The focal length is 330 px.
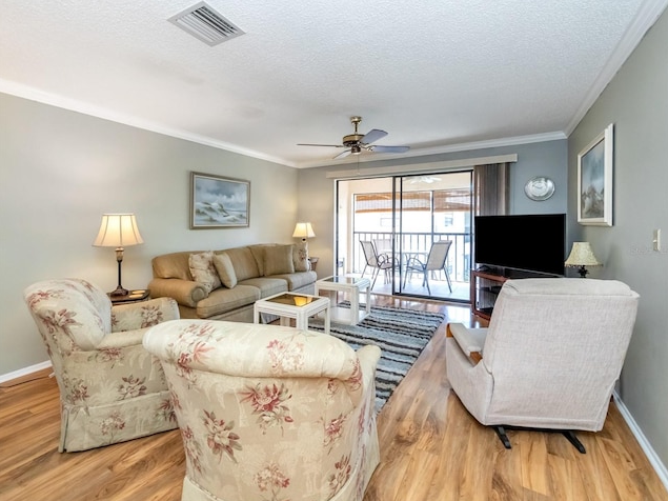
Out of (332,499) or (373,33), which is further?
(373,33)

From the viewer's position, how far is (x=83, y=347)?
1.69 meters

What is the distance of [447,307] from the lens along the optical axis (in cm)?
475

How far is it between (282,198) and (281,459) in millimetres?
4983

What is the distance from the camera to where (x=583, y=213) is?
3.13 meters

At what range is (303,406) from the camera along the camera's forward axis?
1.03 meters

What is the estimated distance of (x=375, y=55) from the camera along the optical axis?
223 cm

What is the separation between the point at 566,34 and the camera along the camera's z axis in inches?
79.0

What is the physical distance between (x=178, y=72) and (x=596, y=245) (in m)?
3.63

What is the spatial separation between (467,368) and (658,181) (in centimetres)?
141

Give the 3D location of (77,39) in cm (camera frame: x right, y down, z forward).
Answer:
(-156, -128, 202)

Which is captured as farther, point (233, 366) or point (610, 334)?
point (610, 334)

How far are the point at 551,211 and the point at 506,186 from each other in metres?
0.62

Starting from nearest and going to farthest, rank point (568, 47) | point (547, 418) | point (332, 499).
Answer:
point (332, 499), point (547, 418), point (568, 47)

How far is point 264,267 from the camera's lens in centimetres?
475

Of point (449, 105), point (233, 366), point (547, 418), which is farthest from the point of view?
point (449, 105)

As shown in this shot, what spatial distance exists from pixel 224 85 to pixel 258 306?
192cm

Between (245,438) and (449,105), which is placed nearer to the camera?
(245,438)

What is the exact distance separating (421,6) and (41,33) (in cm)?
220

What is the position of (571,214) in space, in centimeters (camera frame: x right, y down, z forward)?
(281, -43, 392)

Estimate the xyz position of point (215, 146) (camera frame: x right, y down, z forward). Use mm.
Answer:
(-1597, -1391, 4452)

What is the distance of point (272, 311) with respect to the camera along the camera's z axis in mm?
3018

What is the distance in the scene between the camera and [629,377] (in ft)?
6.84
